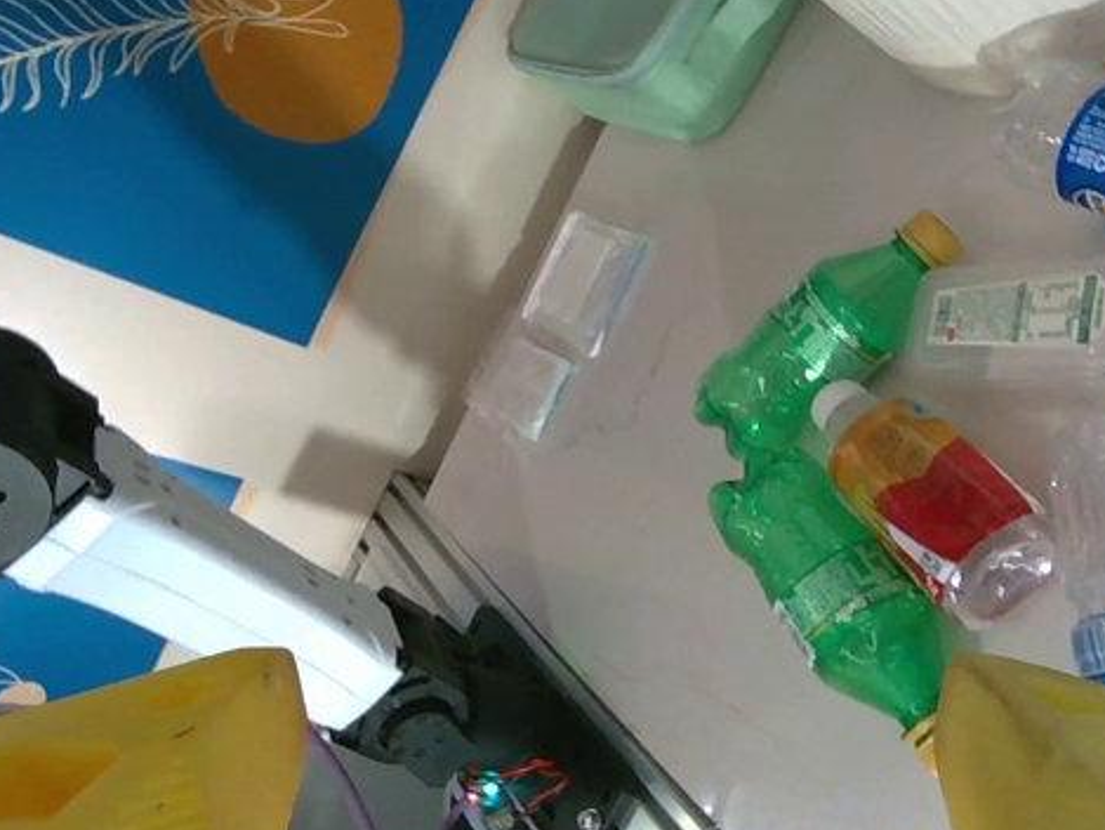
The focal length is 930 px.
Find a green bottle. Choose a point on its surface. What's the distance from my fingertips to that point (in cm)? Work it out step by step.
Where the fingertips would meet: pixel (621, 694), depth: about 9.4 cm
Green bottle: pixel (839, 326), depth: about 45.8 cm
Forward = object depth - fingertip depth = 45.8 - 9.4 = 36.4 cm
Right of the fingertips: about 11.3 cm
Down from the fingertips: about -5.2 cm
Straight-line distance = sqrt(forward^2 + right^2 + down^2) = sqrt(36.4^2 + 11.3^2 + (-5.2)^2) = 38.5 cm
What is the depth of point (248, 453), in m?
0.774
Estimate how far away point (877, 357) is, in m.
0.465
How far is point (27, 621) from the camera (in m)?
0.718
